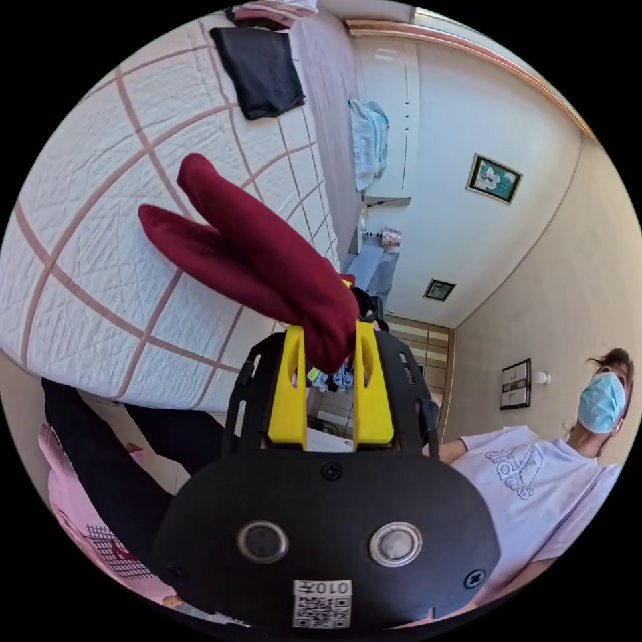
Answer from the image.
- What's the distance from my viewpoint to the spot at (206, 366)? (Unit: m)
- 0.426m
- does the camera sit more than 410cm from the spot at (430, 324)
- yes
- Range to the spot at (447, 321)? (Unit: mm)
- 4927mm
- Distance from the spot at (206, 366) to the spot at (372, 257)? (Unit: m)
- 2.997m
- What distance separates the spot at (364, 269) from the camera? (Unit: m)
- 2.819m
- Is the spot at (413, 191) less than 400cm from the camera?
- yes
